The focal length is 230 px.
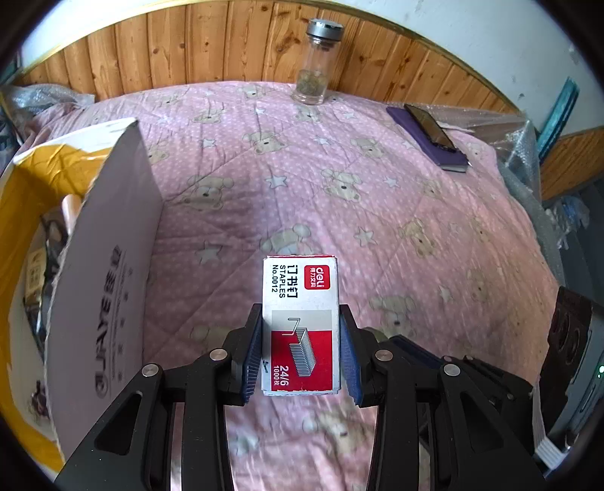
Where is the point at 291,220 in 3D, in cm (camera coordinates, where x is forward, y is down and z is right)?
(26.0, -3.4, -0.8)

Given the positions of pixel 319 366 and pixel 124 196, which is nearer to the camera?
pixel 319 366

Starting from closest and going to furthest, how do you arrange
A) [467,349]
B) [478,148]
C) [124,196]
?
1. [124,196]
2. [467,349]
3. [478,148]

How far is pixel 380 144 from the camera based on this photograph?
0.381m

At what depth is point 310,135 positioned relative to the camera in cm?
34.8

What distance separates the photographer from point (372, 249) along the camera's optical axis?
10.30 inches

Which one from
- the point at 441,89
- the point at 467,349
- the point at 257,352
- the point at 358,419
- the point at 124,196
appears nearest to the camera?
the point at 257,352

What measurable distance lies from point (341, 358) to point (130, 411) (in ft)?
0.302

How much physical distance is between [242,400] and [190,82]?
0.601m

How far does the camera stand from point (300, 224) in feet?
0.849

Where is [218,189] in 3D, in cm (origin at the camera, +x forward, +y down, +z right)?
(26.2, -7.2, -9.6)

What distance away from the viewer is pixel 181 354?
0.171m

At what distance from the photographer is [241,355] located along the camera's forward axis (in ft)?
0.257

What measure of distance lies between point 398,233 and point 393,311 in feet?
0.344

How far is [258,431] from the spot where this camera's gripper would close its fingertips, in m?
0.125

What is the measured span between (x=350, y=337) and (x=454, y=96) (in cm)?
72.6

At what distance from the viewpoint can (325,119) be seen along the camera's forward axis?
1.247ft

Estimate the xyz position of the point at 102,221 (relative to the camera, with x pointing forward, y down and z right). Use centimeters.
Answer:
(11.1, -1.9, -12.7)

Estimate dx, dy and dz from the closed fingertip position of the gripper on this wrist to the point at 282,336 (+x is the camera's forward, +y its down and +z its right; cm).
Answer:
(-2.6, 0.6, -0.8)

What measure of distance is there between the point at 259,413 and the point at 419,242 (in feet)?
0.903

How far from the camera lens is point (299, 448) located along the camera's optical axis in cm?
14.9

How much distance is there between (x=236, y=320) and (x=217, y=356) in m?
0.125

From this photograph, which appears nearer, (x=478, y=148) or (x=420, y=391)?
(x=420, y=391)

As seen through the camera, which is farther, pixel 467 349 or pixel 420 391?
pixel 467 349

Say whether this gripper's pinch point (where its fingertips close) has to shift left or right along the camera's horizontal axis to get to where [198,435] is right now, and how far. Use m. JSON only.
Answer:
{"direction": "left", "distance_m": 0.026}

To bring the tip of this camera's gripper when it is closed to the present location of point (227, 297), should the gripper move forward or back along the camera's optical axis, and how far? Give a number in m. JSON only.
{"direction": "forward", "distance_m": 0.074}

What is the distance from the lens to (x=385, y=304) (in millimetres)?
232
